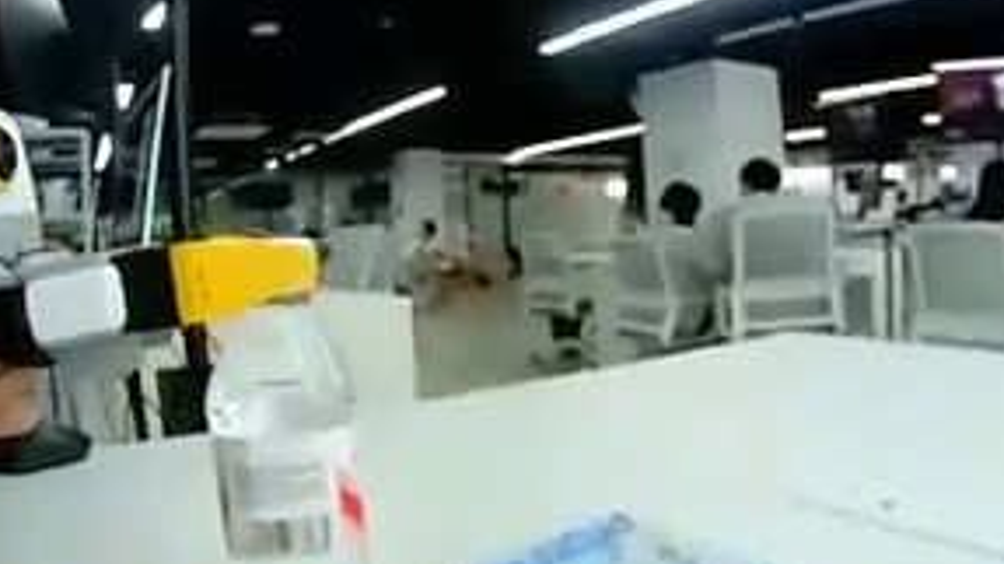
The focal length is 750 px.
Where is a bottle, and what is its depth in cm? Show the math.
Pixel: (281, 411)
Edges: (220, 501), (359, 485)
Size in the image = √((359 − 220)² + (501 − 485)²) = 140 px
Physical size ≈ 5.1 cm
Depth = focal length × physical size / size in the image = 750 × 5.1 / 140 = 27.3 cm
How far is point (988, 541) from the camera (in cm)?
31.6
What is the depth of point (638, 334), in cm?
363.6
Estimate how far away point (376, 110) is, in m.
5.279
